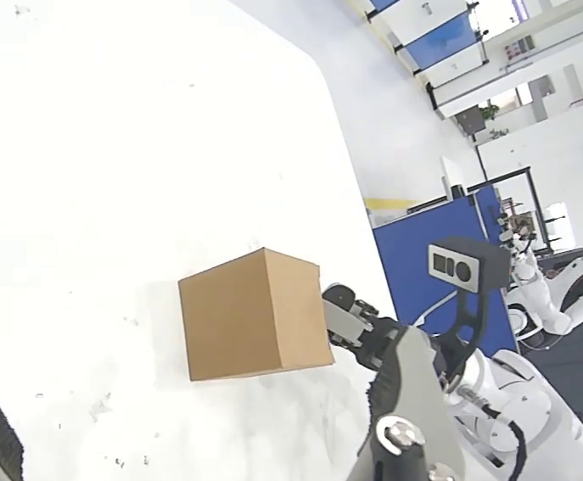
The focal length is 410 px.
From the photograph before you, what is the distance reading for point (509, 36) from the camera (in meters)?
6.11

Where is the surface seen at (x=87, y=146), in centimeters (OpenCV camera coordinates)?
(-14.1, -6.8, 27.7)

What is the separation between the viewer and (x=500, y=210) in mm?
2983

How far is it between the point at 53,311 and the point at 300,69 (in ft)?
2.01

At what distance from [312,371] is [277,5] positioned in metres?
3.13

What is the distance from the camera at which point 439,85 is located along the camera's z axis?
6.67 metres

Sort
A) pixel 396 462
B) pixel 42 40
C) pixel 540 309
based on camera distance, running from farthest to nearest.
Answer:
pixel 540 309
pixel 42 40
pixel 396 462

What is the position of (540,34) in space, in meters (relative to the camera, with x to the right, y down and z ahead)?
(3.091, -2.556, 6.096)

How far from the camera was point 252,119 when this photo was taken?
516 mm

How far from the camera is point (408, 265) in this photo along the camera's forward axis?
4.369ft

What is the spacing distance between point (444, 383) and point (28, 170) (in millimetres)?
387

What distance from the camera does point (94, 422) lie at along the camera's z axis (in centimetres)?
20.6

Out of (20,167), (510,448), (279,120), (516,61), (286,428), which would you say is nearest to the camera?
(20,167)

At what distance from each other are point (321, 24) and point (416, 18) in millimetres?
2073

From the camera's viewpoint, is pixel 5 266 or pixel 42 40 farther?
pixel 42 40

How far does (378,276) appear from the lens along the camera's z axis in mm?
738

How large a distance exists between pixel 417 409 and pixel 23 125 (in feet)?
0.86

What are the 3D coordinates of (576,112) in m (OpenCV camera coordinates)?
(4.214, -1.874, 7.188)

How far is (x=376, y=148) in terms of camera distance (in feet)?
13.53

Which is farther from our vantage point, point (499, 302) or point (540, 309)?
point (540, 309)

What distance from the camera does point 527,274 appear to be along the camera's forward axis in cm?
224.1

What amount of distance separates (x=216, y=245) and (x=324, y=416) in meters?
0.23
